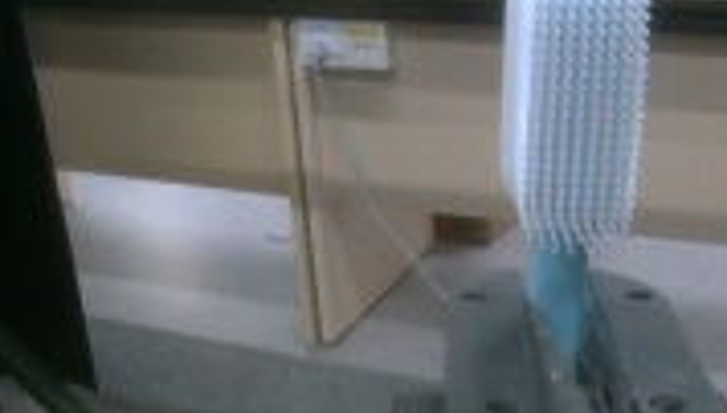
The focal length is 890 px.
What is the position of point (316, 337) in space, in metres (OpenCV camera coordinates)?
(-0.088, 0.259, 1.755)

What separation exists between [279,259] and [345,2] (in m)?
1.195

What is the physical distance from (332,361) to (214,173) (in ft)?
1.376

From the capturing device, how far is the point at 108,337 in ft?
6.231

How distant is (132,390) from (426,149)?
2.369ft

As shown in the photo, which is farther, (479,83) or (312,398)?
(312,398)

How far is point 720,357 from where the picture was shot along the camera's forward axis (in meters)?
1.630

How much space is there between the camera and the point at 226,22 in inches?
62.80

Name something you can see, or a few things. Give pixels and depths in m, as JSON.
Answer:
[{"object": "light blue brush", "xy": [573, 83], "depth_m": 0.087}]

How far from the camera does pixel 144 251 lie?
7.555ft

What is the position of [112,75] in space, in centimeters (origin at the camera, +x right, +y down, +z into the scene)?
(-46.0, -23.9, 174.8)

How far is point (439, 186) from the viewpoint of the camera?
151.9 cm

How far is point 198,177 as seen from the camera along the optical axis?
5.752 feet

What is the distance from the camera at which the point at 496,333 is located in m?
0.092

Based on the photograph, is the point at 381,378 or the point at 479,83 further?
the point at 381,378

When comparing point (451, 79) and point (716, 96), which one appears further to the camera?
point (451, 79)

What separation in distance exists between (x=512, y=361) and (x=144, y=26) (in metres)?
1.670

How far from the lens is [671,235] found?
1339 mm
